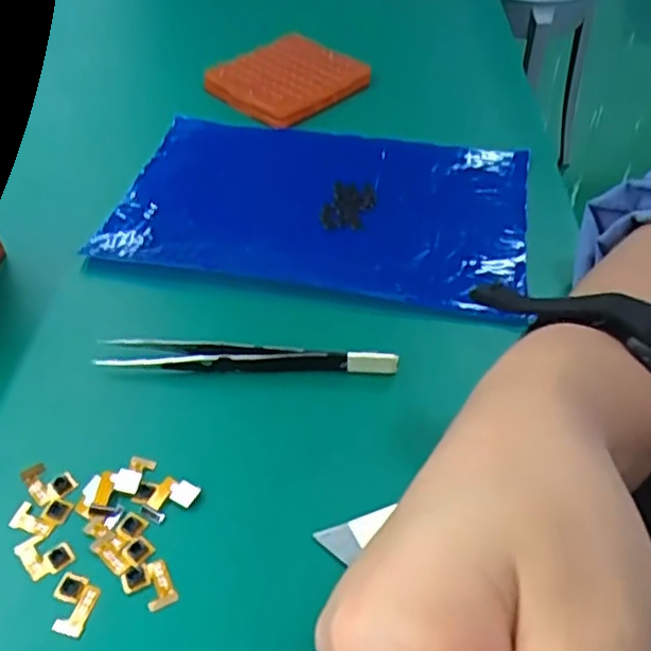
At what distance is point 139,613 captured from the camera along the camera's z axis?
21.5 centimetres

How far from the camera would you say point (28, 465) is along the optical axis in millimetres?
253

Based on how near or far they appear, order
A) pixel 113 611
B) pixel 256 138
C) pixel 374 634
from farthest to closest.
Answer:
pixel 256 138 → pixel 113 611 → pixel 374 634

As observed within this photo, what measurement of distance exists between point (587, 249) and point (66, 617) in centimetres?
26.5

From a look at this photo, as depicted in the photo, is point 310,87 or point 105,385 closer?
point 105,385

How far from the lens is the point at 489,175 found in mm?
377

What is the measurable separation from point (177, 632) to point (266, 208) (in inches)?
11.11

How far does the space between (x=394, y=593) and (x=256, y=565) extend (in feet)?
0.388

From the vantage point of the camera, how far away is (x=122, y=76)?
2.233ft

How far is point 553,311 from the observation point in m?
0.206

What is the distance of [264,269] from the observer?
43.9 cm

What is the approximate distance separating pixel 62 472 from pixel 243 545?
0.251 ft

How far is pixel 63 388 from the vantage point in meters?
0.279

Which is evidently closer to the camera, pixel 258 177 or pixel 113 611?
pixel 113 611

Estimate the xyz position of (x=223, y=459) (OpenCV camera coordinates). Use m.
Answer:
(-0.040, 0.052, 0.255)

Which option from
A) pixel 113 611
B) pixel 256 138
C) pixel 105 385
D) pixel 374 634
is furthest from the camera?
pixel 256 138

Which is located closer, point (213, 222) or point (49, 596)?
point (49, 596)

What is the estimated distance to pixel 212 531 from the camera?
235 millimetres

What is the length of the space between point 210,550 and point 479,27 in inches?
17.16

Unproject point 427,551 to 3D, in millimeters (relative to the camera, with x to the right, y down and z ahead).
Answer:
(19, 42, 121)

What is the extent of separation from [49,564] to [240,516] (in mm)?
66

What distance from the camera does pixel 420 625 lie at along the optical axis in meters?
0.114

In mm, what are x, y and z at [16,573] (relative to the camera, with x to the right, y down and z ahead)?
(-105, 84, 224)
